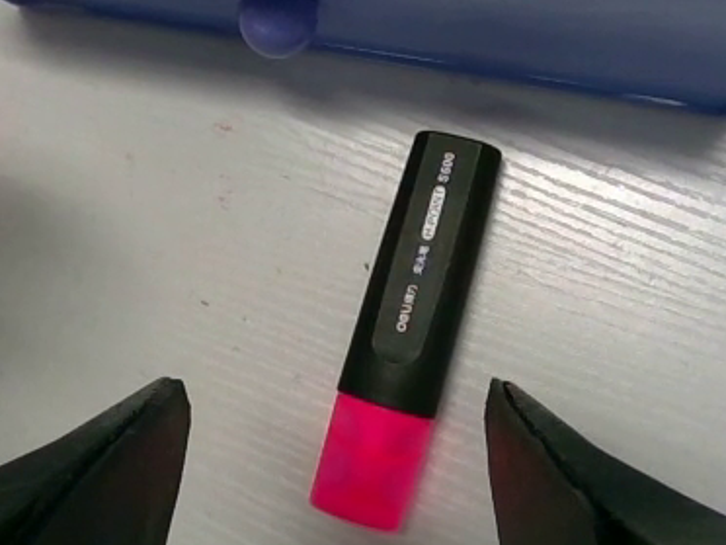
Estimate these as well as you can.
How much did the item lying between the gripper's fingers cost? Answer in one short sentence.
I can't tell its price from the photo.
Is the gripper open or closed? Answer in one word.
Open
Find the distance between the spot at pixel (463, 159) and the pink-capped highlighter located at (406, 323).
45 mm
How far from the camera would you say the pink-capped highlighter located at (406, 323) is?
196 mm
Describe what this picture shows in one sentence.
A black highlighter with a bright pink cap lies on a pale wood-grain surface between two dark gripper fingers, with a blue object along the top edge.
